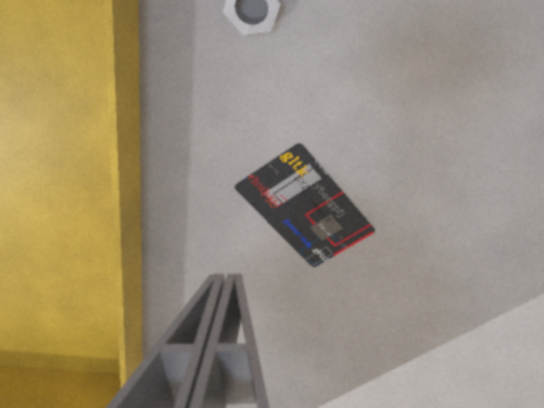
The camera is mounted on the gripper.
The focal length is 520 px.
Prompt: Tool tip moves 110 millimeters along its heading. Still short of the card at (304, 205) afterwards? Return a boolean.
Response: true

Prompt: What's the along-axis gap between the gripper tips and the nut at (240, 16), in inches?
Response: 6.6 inches

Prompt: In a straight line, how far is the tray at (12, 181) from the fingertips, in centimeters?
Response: 24.7 centimeters

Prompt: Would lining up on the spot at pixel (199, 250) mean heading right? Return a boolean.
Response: false

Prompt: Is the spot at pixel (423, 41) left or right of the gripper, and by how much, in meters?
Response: 0.079 meters right

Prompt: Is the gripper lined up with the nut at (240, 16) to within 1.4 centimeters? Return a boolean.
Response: false

